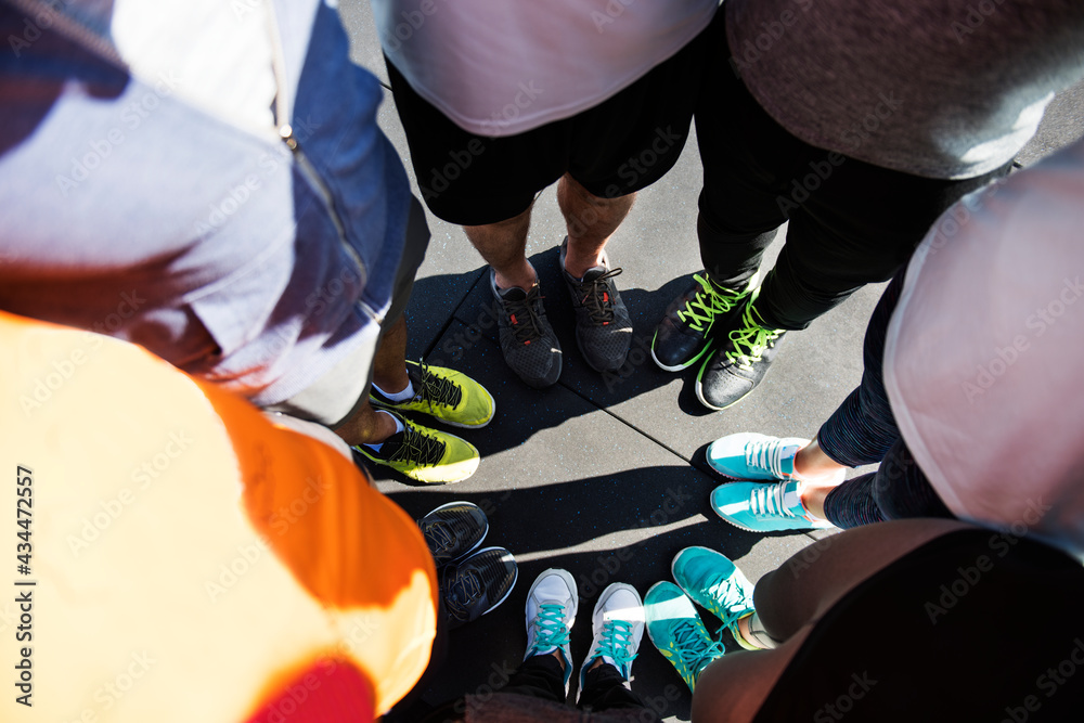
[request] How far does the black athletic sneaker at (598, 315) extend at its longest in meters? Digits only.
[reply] 0.31
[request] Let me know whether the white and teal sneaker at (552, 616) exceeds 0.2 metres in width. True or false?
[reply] false
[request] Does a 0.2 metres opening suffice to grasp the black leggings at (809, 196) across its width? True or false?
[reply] false
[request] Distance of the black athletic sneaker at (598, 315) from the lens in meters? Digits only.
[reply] 1.36
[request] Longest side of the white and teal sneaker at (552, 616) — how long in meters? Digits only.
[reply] 0.24
